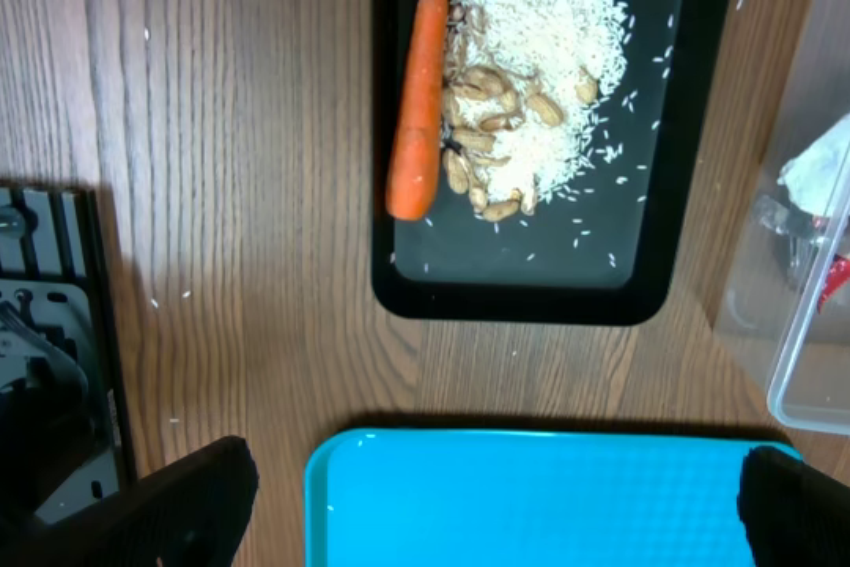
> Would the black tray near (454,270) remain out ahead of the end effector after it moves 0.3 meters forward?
Nope.
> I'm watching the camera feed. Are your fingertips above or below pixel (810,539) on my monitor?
Above.
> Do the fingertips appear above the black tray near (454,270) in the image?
Nope.
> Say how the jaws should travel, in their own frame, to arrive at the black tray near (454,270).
Left by 3.1 centimeters, down by 7.3 centimeters, forward by 24.8 centimeters.
